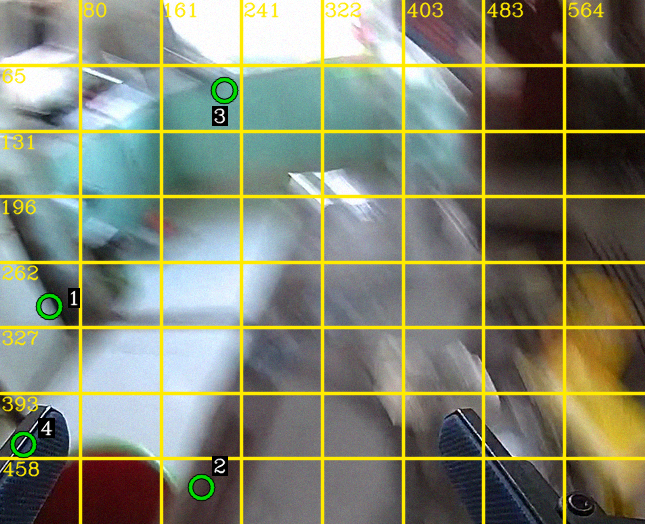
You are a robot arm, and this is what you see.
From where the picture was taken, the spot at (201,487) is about 1.1 ft away.
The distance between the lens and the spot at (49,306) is 5.3 ft.
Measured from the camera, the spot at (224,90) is 8.3 ft away.
